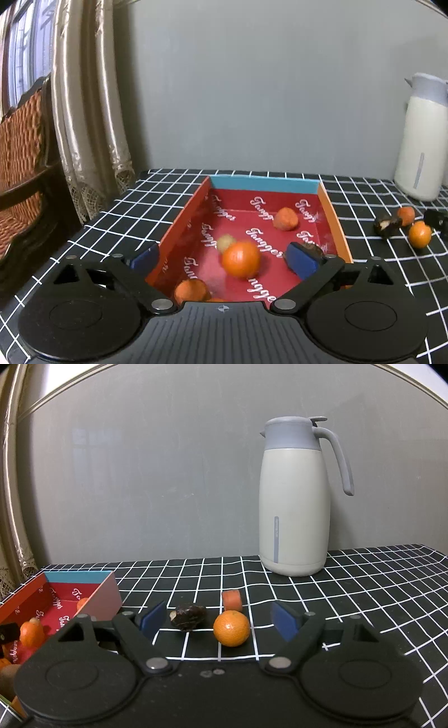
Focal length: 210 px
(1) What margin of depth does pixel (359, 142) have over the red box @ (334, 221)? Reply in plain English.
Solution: Pixel (359, 142) is farther by 8.3 inches.
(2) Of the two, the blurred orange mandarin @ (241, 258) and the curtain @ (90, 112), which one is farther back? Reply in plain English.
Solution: The curtain sits farther back.
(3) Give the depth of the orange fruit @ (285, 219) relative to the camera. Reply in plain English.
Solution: Somewhere near 10.3 inches.
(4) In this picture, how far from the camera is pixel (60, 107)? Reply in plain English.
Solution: About 15.5 inches from the camera.
